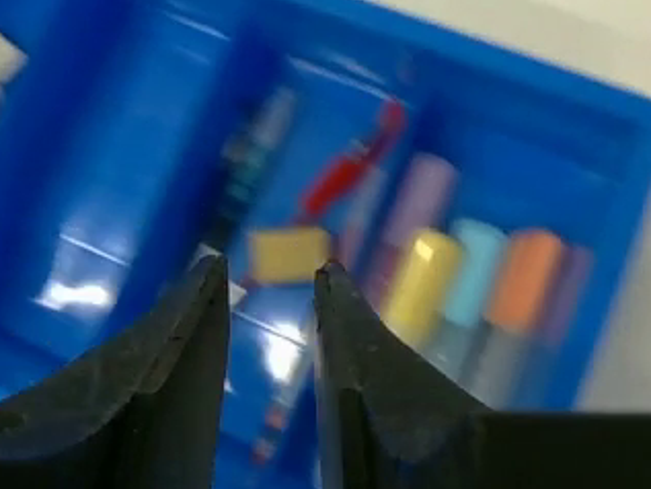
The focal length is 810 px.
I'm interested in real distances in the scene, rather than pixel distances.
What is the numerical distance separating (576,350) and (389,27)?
13.4 centimetres

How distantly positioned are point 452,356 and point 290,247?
0.08 meters

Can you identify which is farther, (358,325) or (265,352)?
(265,352)

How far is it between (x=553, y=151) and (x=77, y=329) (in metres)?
0.23

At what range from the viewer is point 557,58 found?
376 mm

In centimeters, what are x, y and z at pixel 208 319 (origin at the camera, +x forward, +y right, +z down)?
(12.9, -1.9, 1.2)

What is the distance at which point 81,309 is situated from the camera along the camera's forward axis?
1.248 feet

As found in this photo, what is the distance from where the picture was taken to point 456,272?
0.34m

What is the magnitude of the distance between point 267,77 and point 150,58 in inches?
2.41

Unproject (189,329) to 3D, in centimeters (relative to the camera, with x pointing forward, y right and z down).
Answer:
(11.4, -1.9, 1.2)

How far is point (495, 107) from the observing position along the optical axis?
1.096 ft

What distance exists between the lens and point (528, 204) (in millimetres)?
364

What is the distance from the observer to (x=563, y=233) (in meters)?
0.36

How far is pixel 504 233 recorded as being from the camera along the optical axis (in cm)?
36.2

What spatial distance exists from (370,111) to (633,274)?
0.453ft

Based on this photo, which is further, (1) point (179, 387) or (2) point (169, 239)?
(2) point (169, 239)

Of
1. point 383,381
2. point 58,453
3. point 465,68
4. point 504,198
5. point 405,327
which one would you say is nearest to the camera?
point 58,453

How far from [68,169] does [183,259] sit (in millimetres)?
76

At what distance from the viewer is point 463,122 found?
36.7cm

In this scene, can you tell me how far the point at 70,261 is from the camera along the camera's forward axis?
1.259 feet

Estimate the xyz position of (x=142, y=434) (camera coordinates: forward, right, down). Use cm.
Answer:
(8.7, -1.9, 2.0)

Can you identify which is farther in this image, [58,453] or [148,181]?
[148,181]

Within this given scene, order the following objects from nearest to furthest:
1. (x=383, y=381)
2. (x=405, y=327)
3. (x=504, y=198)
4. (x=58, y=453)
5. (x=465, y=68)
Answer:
(x=58, y=453) → (x=383, y=381) → (x=465, y=68) → (x=405, y=327) → (x=504, y=198)
